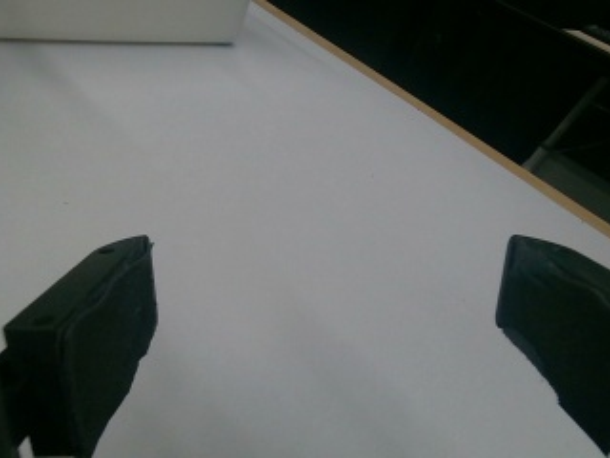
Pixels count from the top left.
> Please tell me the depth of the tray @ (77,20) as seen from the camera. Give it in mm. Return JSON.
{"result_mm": 300}
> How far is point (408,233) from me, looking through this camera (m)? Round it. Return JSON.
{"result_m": 0.28}
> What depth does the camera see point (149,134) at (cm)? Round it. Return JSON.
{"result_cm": 26}
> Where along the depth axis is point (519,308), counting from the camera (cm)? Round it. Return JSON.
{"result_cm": 9}
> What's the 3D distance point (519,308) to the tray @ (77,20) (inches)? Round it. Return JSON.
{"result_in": 14}
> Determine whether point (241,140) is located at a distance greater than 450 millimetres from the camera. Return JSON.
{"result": false}
